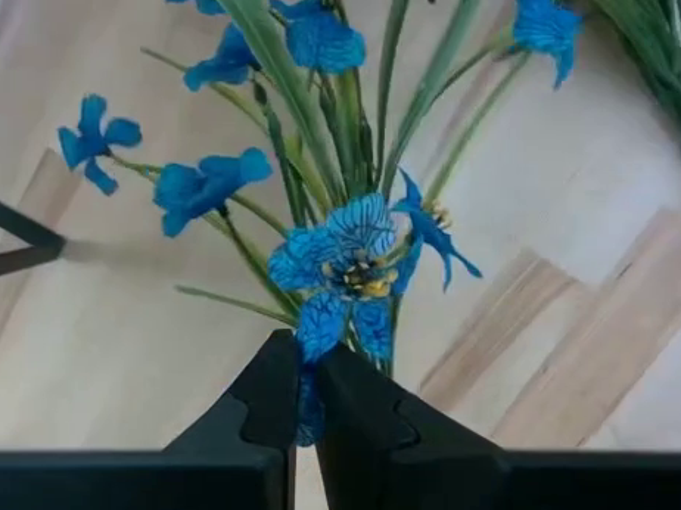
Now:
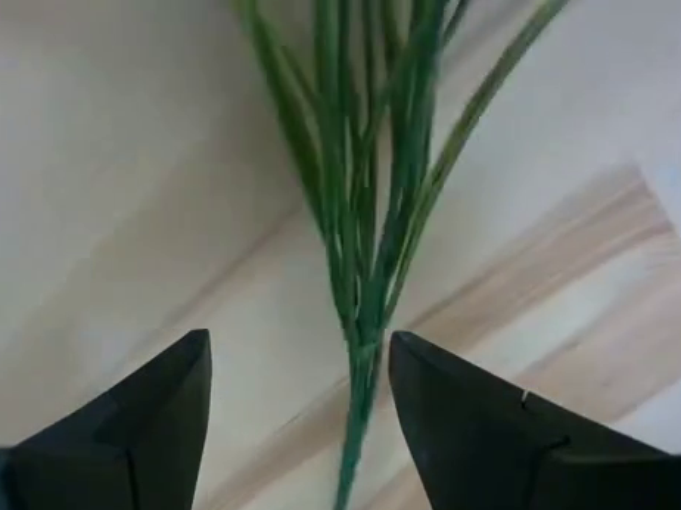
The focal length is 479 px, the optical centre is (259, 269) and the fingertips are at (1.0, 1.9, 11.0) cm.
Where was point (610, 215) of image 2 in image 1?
[529, 283]
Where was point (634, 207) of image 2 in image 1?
[543, 273]
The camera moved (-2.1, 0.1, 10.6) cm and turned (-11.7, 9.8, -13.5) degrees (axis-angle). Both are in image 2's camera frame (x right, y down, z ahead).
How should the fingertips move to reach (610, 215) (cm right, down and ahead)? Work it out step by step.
Match in image 1: (529, 283)
Lens distortion: small
Corrected for the turn = (529, 283) rotated by (11.7, -9.8, 13.5) degrees = (432, 237)
Parallax in x = 432 - 610 = -178 px
Pixels from centre = 432 - 259 = 173 px
Depth = (focal length · move right - pixels from centre · move ahead) / parallax = (479 · (-2.1) - 173 · 10.6) / (-178) = (-1005.9 - 1833.8) / (-178) = -2839.7 / (-178) = 16.0 cm
Right of the camera ≈ 11.9 cm
Down from the camera ≈ -1.8 cm
From the fingertips = (right, down, depth) - fingertips = (11.9, -1.8, 16.0) - (1.0, 1.9, 11.0) = (10.9, -3.7, 5.0) cm
Between the fingers? no
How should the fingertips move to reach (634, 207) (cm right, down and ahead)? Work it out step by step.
Match in image 1: (543, 273)
Lens distortion: small
Corrected for the turn = (543, 273) rotated by (11.7, -9.8, 13.5) degrees = (446, 231)
Parallax in x = 446 - 634 = -188 px
Pixels from centre = 446 - 259 = 187 px
Depth = (focal length · move right - pixels from centre · move ahead) / parallax = (479 · (-2.1) - 187 · 10.6) / (-188) = (-1005.9 - 1982.2) / (-188) = -2988.1 / (-188) = 15.9 cm
Right of the camera ≈ 12.6 cm
Down from the camera ≈ -2.1 cm
From the fingertips = (right, down, depth) - fingertips = (12.6, -2.1, 15.9) - (1.0, 1.9, 11.0) = (11.6, -4.0, 4.9) cm
Between the fingers? no
